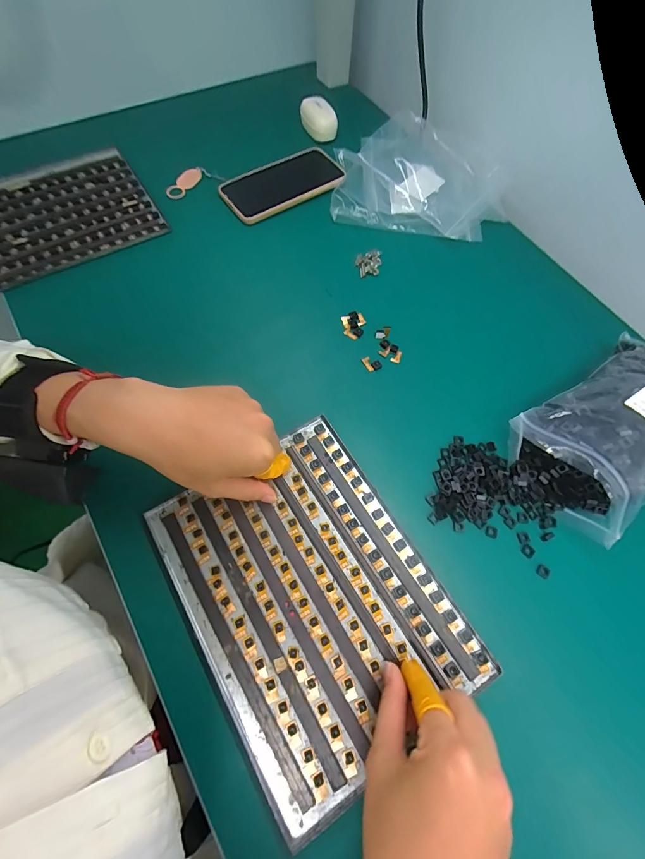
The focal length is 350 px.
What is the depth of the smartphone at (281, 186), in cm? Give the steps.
Edges: (228, 207), (336, 161)
Physical size across the view ≈ 15.6 cm
Size in pixels = √((336 - 228)² + (207 - 161)²) = 117 px
Distance from the camera = focal length · physical size / size in pixels = 350 · 15.6 / 117 = 46.7 cm
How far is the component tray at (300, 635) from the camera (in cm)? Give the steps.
Edges: (167, 499), (342, 812)
Physical size across the view ≈ 29.1 cm
Size in pixels = √((342 - 167)² + (812 - 499)²) = 359 px
Distance from the camera = focal length · physical size / size in pixels = 350 · 29.1 / 359 = 28.4 cm
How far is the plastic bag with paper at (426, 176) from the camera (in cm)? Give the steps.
Edges: (331, 202), (497, 202)
Physical size across the view ≈ 22.0 cm
Size in pixels = 497 - 331 = 166 px
Distance from the camera = focal length · physical size / size in pixels = 350 · 22.0 / 166 = 46.4 cm
